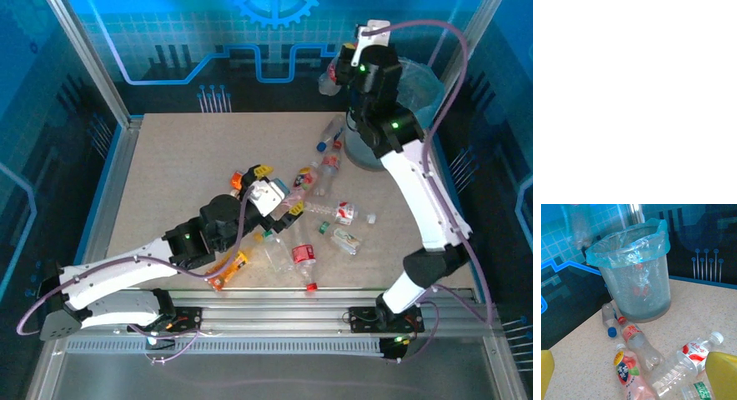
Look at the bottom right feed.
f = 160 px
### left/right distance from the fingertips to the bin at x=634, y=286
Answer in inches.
Best guess: 0.7 in to the right.

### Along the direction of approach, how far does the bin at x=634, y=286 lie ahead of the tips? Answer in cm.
39.9 cm in the pointing direction.

